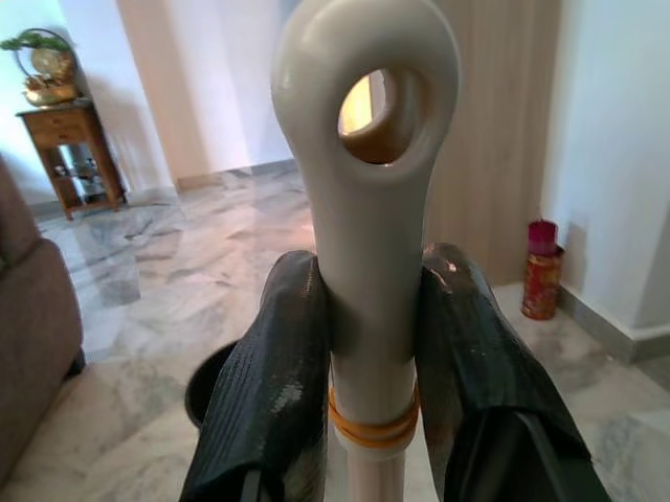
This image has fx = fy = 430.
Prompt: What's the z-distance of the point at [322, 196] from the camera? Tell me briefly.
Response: Measured from the camera, the point at [322, 196] is 7.0 cm away.

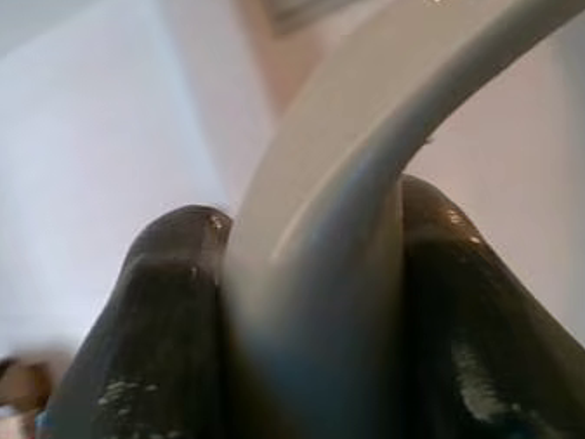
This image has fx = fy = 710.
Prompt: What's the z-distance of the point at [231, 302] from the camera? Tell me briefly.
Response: Measured from the camera, the point at [231, 302] is 7.1 cm away.

